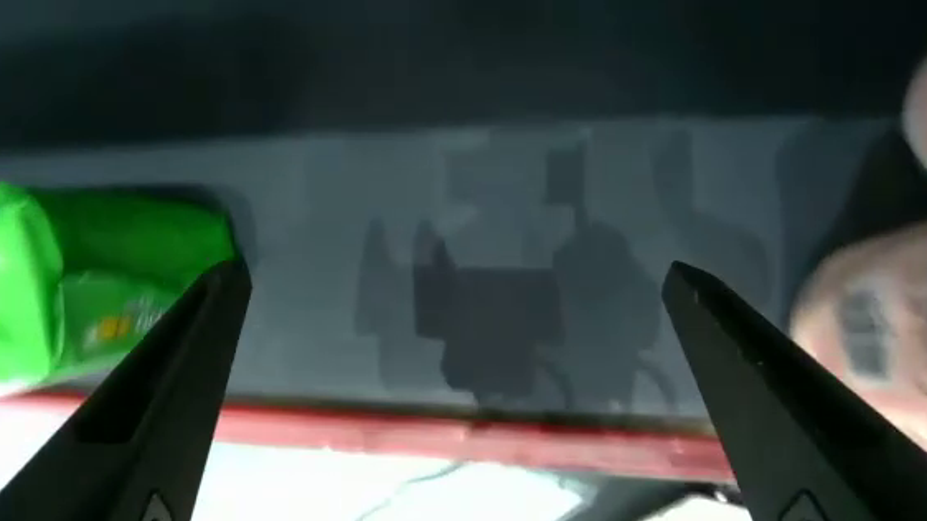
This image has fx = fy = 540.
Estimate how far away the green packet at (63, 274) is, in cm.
18.1
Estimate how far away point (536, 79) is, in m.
0.254
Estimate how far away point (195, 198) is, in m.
0.275
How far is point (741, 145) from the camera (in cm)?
23.6
